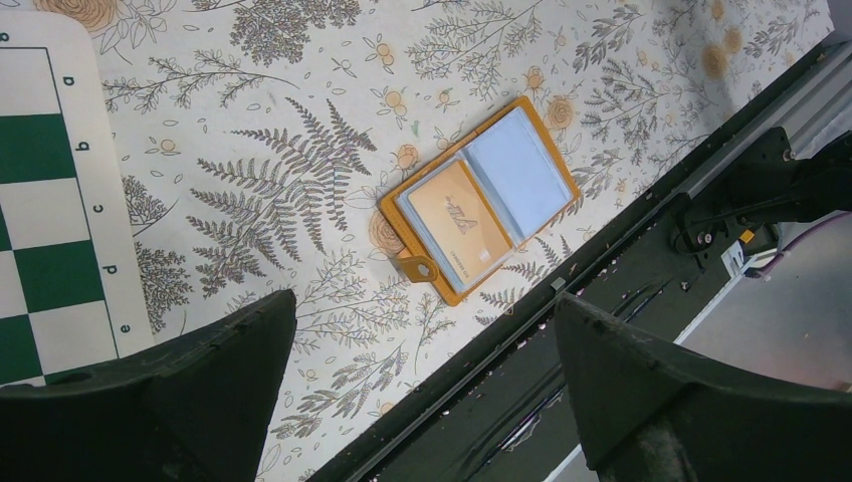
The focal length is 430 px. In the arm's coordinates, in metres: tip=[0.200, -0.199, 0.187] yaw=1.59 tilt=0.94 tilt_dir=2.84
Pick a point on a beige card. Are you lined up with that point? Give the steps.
Beige card: pixel (453, 211)
Where the gripper would land if it went straight down: (329, 271)
Error right in the image: about 0.092 m
Error up in the image: about 0.045 m
Image right, in the arm's axes = (cos(yaw), sin(yaw)) = (cos(1.59), sin(1.59)) = (-0.019, 1.000)
Image up, in the arm's axes = (-sin(yaw), cos(yaw)) = (-1.000, -0.019)
Move = error right * image right + error up * image up = 0.092 * (-0.019, 1.000) + 0.045 * (-1.000, -0.019) = (-0.047, 0.091) m
New position = tip + move = (0.200, -0.199) + (-0.047, 0.091) = (0.153, -0.108) m
Length of the move = sqrt((-0.047)^2 + 0.091^2) = 0.102 m
Lined up (within 0.02 m)? 0.102 >= 0.02, so no
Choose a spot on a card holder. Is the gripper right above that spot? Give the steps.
Card holder: pixel (486, 195)
Where the gripper would land if it went straight down: (329, 271)
Error right in the image: about 0.121 m
Error up in the image: about 0.059 m
Image right, in the arm's axes = (cos(yaw), sin(yaw)) = (cos(1.59), sin(1.59)) = (-0.019, 1.000)
Image up, in the arm's axes = (-sin(yaw), cos(yaw)) = (-1.000, -0.019)
Move = error right * image right + error up * image up = 0.121 * (-0.019, 1.000) + 0.059 * (-1.000, -0.019) = (-0.061, 0.120) m
New position = tip + move = (0.200, -0.199) + (-0.061, 0.120) = (0.139, -0.079) m
Length of the move = sqrt((-0.061)^2 + 0.120^2) = 0.135 m
Lined up (within 0.02 m)? 0.135 >= 0.02, so no
